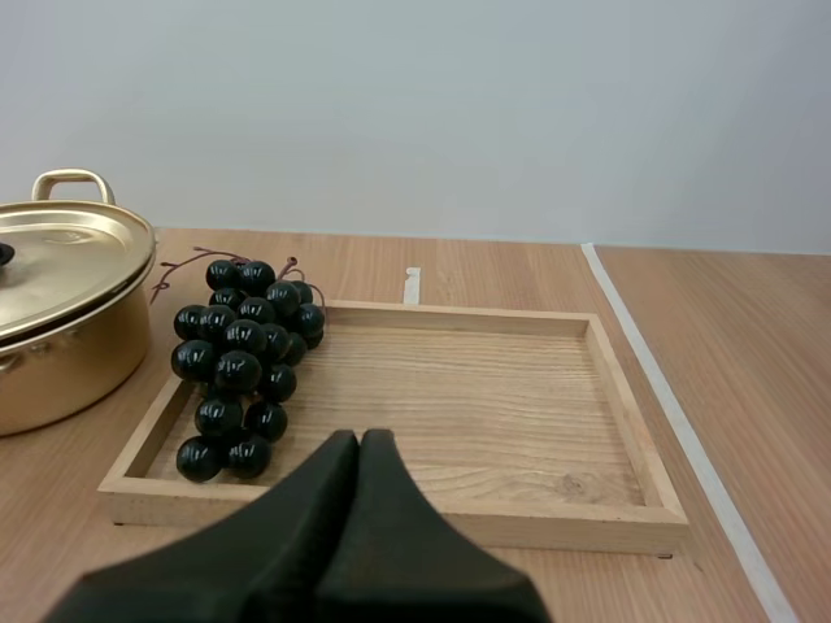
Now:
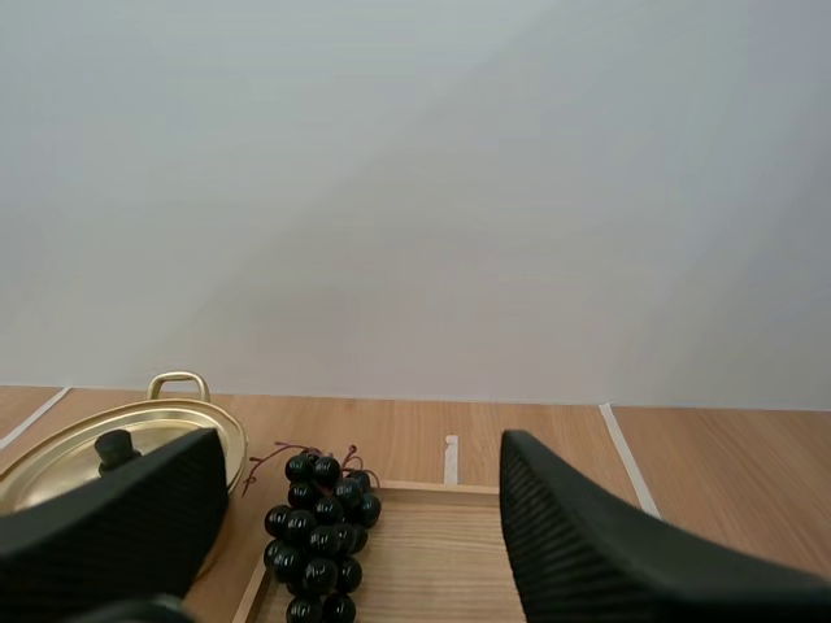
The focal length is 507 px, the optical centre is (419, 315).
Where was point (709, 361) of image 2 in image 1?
[707, 192]
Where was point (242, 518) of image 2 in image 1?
[160, 342]
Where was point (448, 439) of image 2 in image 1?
[409, 270]
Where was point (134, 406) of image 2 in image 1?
[13, 207]
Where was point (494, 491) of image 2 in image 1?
[462, 311]
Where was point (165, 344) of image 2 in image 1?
[68, 159]
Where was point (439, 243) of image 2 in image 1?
[403, 21]
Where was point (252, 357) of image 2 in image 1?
[178, 178]
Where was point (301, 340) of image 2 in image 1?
[236, 155]
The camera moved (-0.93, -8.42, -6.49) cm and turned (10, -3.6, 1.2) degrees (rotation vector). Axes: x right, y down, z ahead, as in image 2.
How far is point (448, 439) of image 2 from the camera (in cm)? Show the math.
Match in image 1: (409, 270)
Lens distortion: small
Without the rotation = (409, 270) rotated by (-10, 3.6, -1.2) degrees = (441, 359)
Disparity in y = 359 − 439 = -80 px
Pixels from centre = 359 − 315 = 44 px
Depth = (focal length × move down − pixels from centre × move ahead) / disparity = (507 × (-8.42) − 44 × (-6.49)) / (-80) = (-4268.94 − (-285.56)) / (-80) = -3983.38 / (-80) = 49.8 cm
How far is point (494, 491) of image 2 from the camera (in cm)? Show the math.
Match in image 1: (462, 311)
Lens distortion: small
Without the rotation = (462, 311) rotated by (-10, 3.6, -1.2) degrees = (496, 399)
Disparity in y = 399 − 491 = -92 px
Pixels from centre = 399 − 315 = 84 px
Depth = (focal length × move down − pixels from centre × move ahead) / disparity = (507 × (-8.42) − 84 × (-6.49)) / (-92) = (-4268.94 − (-545.16)) / (-92) = -3723.78 / (-92) = 40.5 cm
